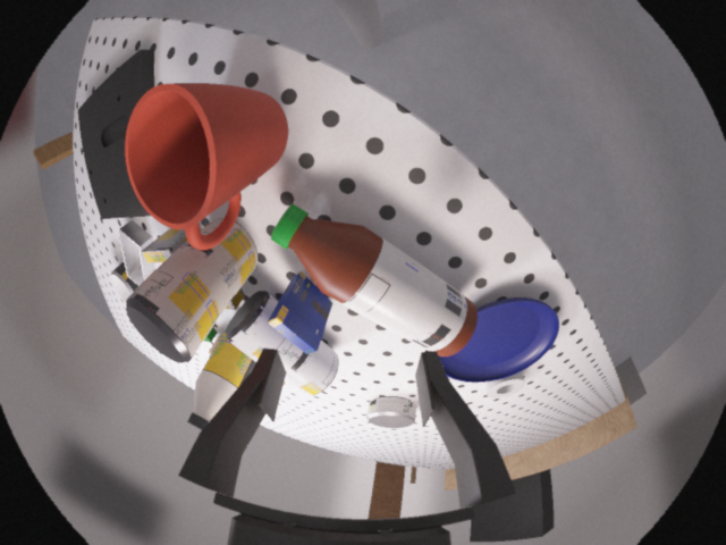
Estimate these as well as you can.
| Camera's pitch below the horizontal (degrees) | 52 deg |
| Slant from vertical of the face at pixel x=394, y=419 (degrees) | 88 deg |
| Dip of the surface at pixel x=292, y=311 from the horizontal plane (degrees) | 90 deg |
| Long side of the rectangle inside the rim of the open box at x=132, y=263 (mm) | 97 mm |
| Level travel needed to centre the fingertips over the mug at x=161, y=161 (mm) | 150 mm |
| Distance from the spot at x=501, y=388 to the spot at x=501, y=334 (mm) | 140 mm |
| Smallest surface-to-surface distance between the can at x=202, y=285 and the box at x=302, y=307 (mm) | 38 mm |
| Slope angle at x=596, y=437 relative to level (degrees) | 90 deg |
